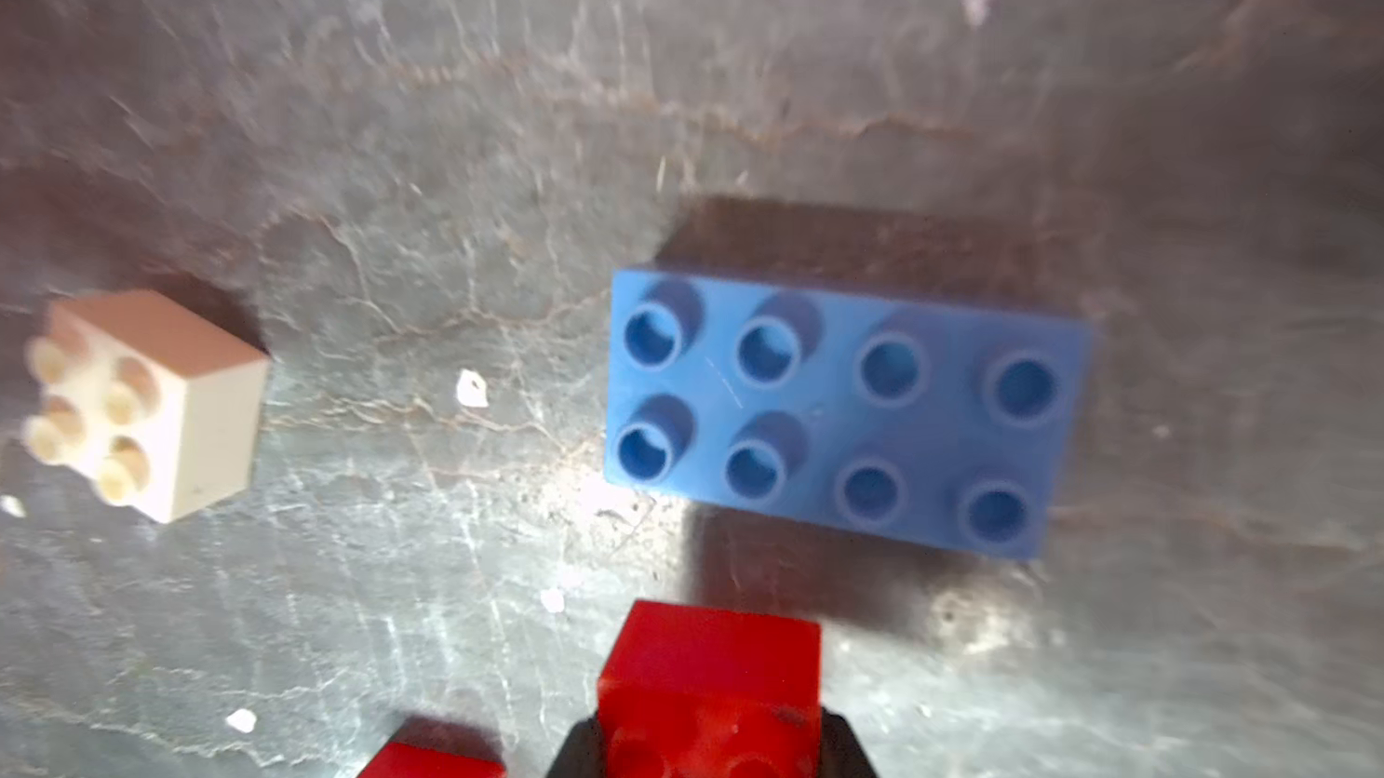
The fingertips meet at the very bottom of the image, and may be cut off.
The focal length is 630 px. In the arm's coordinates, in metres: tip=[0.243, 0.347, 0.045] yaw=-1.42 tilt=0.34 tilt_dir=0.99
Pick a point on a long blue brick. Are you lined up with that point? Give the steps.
Long blue brick: pixel (845, 409)
Where the gripper would land: (697, 762)
Error right in the image: about 0.019 m
Error up in the image: about 0.051 m
Image right, in the arm's axes = (cos(yaw), sin(yaw)) = (cos(-1.42), sin(-1.42)) = (0.150, -0.989)
Image up, in the arm's axes = (-sin(yaw), cos(yaw)) = (0.989, 0.150)
Move = error right * image right + error up * image up = 0.019 * (0.150, -0.989) + 0.051 * (0.989, 0.150) = (0.053, -0.011) m
Goal = tip + move = (0.243, 0.347) + (0.053, -0.011) = (0.296, 0.336) m
Distance to move = sqrt(0.053^2 + (-0.011)^2) = 0.054 m
Lined up (within 0.02 m)? 0.054 >= 0.02, so no
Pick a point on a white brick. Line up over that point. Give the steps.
White brick: pixel (149, 405)
Where the gripper would land: (697, 762)
Error right in the image: about -0.107 m
Error up in the image: about 0.043 m
Image right, in the arm's axes = (cos(yaw), sin(yaw)) = (cos(-1.42), sin(-1.42)) = (0.150, -0.989)
Image up, in the arm's axes = (-sin(yaw), cos(yaw)) = (0.989, 0.150)
Move = error right * image right + error up * image up = -0.107 * (0.150, -0.989) + 0.043 * (0.989, 0.150) = (0.026, 0.112) m
Goal = tip + move = (0.243, 0.347) + (0.026, 0.112) = (0.269, 0.459) m
Distance to move = sqrt(0.026^2 + 0.112^2) = 0.115 m
Lined up to begin with (within 0.02 m)? 0.115 >= 0.02, so no
